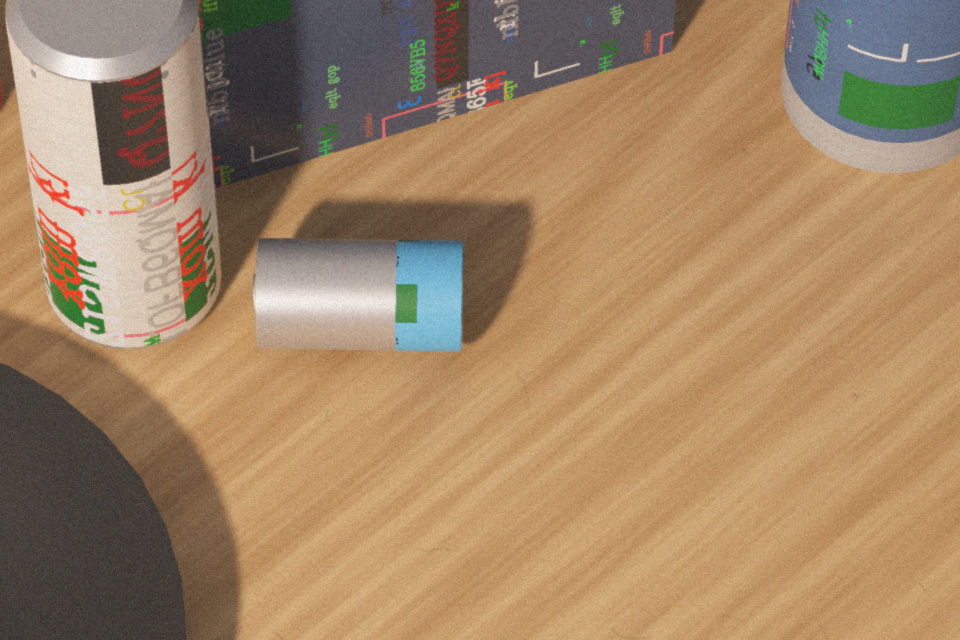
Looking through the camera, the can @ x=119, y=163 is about forty inches away.
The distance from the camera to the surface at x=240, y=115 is forty-three inches.
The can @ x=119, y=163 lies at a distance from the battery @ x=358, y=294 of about four inches.
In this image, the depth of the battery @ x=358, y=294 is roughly forty-two inches.
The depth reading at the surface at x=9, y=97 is forty-five inches.
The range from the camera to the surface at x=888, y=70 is forty-three inches.
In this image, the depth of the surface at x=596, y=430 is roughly forty-two inches.
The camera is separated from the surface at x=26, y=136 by forty inches.
